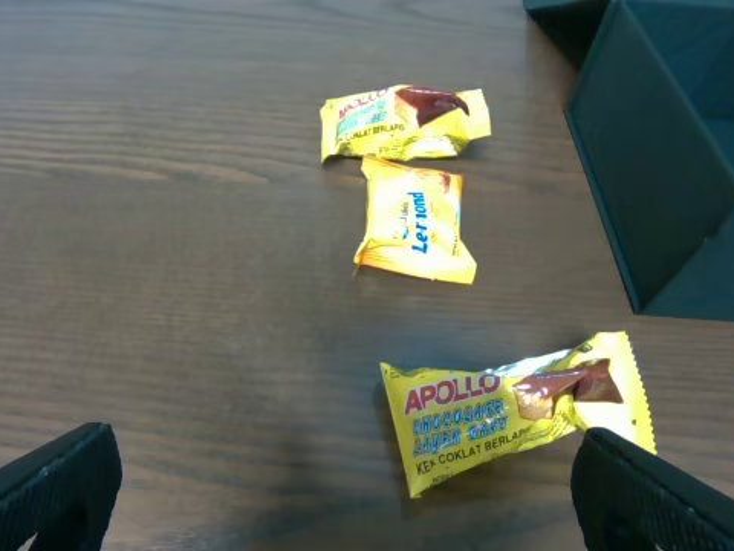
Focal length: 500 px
- Estimate how far from the lens pixel <535, 290> is.
- roughly 26.4 centimetres
- Distance from camera: which is greater, pixel <191, 225> or pixel <311, 80>?
- pixel <311, 80>
- Would you say pixel <565, 124> or pixel <262, 335> is farther from the camera?
- pixel <565, 124>
- Please identify which of pixel <624, 60> and pixel <656, 372> is nearest the camera.
- pixel <656, 372>
